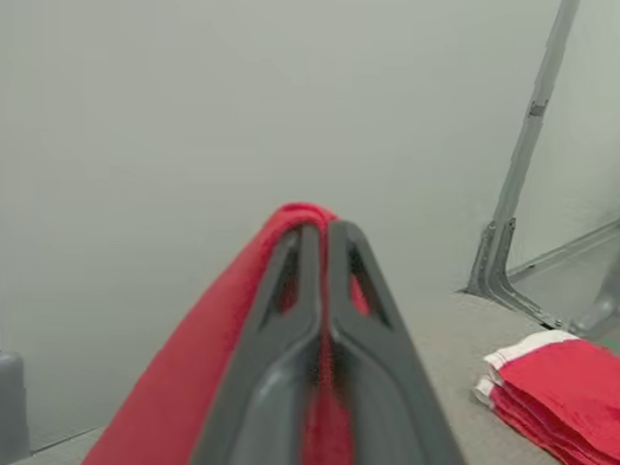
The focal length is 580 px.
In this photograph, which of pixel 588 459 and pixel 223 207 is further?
pixel 223 207

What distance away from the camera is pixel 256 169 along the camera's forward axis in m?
0.76

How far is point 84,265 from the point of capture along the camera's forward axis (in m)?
0.67

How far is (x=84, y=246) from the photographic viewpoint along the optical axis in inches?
25.90

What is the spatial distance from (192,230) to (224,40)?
0.779ft

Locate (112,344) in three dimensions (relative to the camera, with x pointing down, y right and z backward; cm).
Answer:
(13.8, -24.4, -74.3)

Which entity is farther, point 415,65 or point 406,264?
point 406,264

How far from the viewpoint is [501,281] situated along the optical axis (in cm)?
130.3

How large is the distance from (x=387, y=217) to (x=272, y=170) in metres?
0.28

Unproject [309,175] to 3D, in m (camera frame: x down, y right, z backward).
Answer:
(-0.083, 0.000, -0.827)

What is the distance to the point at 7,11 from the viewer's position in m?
0.51

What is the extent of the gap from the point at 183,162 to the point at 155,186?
0.04m

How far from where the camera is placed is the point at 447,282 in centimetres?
121.9

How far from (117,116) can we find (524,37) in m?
0.75

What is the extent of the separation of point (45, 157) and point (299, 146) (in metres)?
0.33

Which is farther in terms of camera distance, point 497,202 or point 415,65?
point 497,202

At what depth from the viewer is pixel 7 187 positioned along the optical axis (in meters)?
0.58

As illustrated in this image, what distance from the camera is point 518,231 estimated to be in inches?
49.78

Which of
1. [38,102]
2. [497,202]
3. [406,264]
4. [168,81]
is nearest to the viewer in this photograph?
[38,102]

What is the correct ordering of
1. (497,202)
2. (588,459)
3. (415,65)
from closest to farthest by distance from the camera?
(588,459) → (415,65) → (497,202)

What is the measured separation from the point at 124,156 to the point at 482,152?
0.69 meters

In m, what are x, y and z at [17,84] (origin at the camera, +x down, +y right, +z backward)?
(-0.137, -0.270, -0.538)

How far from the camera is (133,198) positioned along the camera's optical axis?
668mm
